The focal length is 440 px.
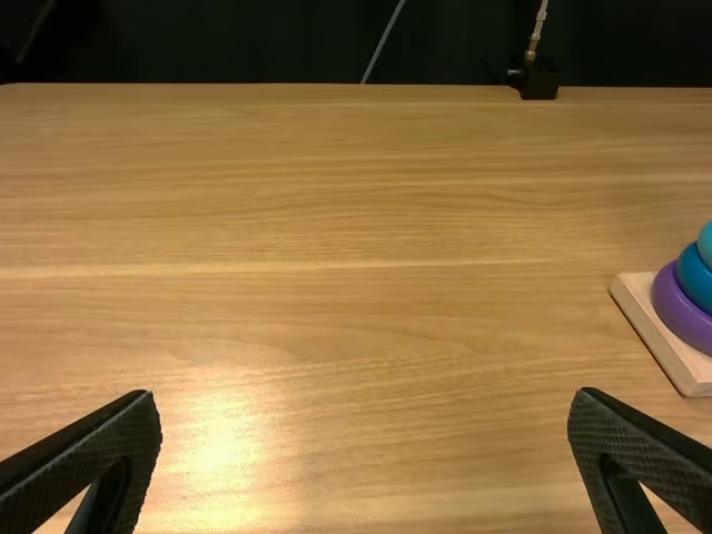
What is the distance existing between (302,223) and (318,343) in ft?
0.40

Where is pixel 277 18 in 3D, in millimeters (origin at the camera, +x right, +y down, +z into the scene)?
(-106, -317, 554)

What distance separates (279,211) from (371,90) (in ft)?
0.92

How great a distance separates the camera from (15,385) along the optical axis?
9.17 inches

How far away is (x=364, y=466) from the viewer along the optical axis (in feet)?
0.68

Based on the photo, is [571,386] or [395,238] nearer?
[571,386]

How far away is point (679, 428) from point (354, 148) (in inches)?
13.52

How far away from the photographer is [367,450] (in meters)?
0.21

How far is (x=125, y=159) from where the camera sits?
1.351 ft

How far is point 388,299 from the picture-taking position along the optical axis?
289 mm

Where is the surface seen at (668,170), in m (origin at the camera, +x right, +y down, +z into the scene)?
(0.308, -0.094, 0.430)

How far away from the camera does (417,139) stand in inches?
18.11

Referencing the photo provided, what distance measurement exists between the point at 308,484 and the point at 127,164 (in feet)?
1.13

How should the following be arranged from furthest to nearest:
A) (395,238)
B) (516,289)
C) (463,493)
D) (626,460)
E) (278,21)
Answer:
(278,21)
(395,238)
(516,289)
(463,493)
(626,460)

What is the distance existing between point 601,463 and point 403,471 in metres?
0.15

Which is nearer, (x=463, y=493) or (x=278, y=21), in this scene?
(x=463, y=493)

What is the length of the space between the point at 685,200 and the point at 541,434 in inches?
11.87

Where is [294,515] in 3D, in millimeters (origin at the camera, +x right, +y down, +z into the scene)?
(-29, 111, 190)

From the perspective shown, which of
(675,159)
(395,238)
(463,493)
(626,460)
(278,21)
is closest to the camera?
(626,460)

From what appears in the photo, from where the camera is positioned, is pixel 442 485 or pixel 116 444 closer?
pixel 116 444

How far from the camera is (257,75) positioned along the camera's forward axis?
59.4cm

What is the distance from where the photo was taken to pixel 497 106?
535 mm

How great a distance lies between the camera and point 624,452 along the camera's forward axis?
65 mm
